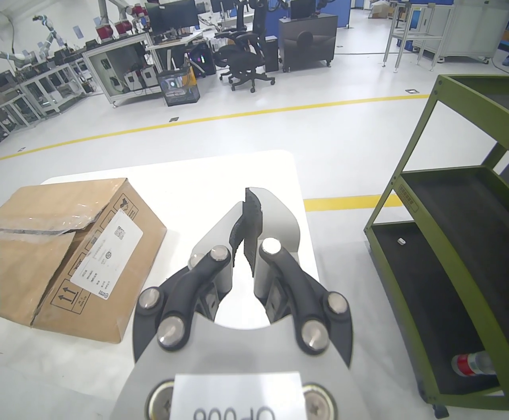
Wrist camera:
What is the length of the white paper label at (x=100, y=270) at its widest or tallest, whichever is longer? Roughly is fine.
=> Around 0.13 m.
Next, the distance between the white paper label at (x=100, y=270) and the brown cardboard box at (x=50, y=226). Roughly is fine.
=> Around 0.10 m.
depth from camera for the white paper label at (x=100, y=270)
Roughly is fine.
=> Around 0.28 m.
